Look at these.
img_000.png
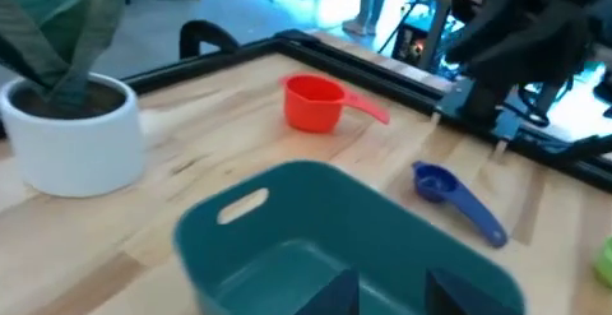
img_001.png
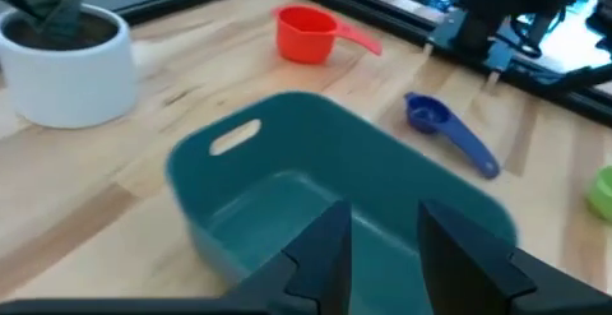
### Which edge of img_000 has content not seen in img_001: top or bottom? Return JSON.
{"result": "top"}

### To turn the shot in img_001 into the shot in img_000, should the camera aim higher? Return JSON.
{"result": "yes"}

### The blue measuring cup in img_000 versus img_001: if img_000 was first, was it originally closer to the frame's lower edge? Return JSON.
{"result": "yes"}

